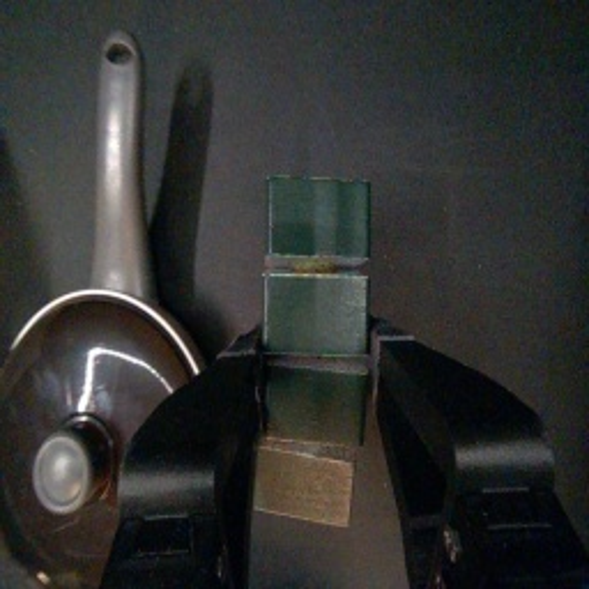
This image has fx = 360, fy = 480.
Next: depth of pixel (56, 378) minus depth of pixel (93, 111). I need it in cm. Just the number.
-4.6
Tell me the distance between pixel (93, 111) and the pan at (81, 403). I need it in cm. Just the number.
12.3
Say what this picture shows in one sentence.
A black gripper reaches around a row of blocks on a dark surface, with a lidded pan lying to the left.
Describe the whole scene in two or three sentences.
Two black gripper fingers come in from the bottom of the view, on either side of a line of blocks, most of them dark green and the nearest one brownish. To the left is a pan with a grey handle and a glass lid topped by a round knob. Everything is against a plain dark surface in dim light.
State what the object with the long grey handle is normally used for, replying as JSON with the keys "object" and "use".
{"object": "pan", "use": "cooking food on a stove"}
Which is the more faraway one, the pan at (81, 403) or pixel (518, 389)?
pixel (518, 389)
